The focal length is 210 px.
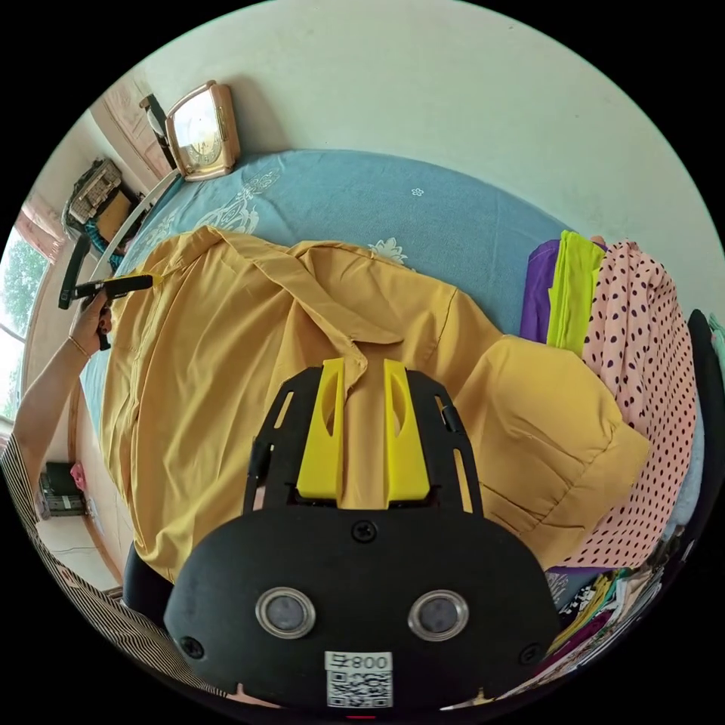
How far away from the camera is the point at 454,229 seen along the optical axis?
27.5 centimetres

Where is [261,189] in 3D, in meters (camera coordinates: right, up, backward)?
(-0.248, 0.427, -0.360)

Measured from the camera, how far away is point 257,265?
231 millimetres

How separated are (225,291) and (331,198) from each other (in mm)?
256

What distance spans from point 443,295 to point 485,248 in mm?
133

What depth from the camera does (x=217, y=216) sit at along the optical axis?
363 mm

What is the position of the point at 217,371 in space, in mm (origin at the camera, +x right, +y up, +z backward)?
(-210, -4, -257)

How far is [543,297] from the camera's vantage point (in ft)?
0.650

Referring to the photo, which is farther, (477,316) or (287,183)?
(287,183)

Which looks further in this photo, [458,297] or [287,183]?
[287,183]

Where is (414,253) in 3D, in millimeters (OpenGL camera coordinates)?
(71, 166, -274)

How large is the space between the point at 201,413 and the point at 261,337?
145 millimetres

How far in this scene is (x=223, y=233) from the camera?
0.905ft

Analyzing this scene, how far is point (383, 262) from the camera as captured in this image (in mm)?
256

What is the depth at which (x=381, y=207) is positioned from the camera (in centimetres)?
30.0

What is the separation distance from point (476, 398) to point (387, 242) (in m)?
0.248

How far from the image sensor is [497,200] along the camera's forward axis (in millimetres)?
283

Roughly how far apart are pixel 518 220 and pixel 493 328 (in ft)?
0.839

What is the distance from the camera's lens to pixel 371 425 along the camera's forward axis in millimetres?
209

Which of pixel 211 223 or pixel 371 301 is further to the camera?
pixel 211 223

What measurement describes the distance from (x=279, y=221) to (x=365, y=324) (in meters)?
0.287
